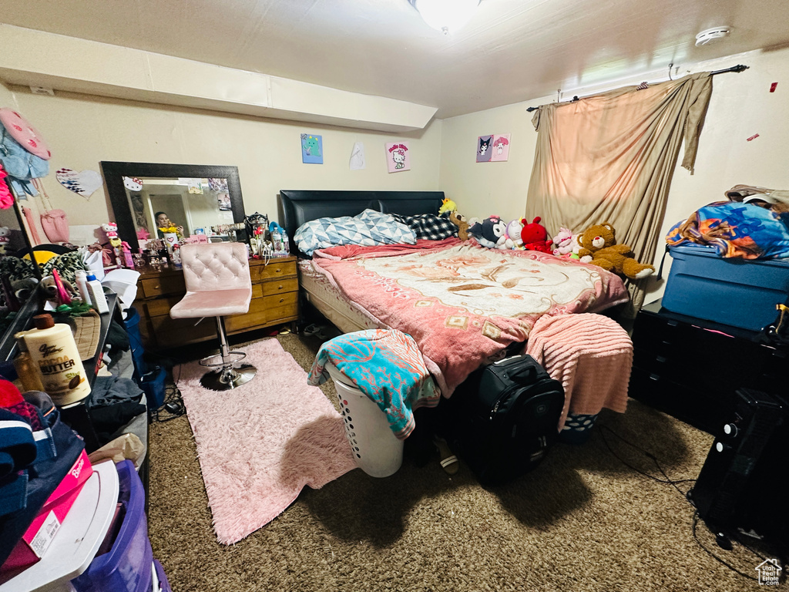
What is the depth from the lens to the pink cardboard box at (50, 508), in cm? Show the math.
Edge pixels: (86, 453), (4, 572)
Physical size parallel to the image plane ≈ 33.4 cm
Size in pixels = √((86 - 4)² + (572 - 453)²) = 145 px
Focal length ≈ 310 px
Distance from the camera = focal length · physical size / size in pixels = 310 · 33.4 / 145 = 71.4 cm
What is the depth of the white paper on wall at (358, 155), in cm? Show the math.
Edge pixels: (357, 141), (356, 170)
Physical size parallel to the image plane ≈ 33.1 cm
Size in pixels = √((357 - 356)² + (170 - 141)²) = 29 px
Distance from the camera = focal length · physical size / size in pixels = 310 · 33.1 / 29 = 353.8 cm
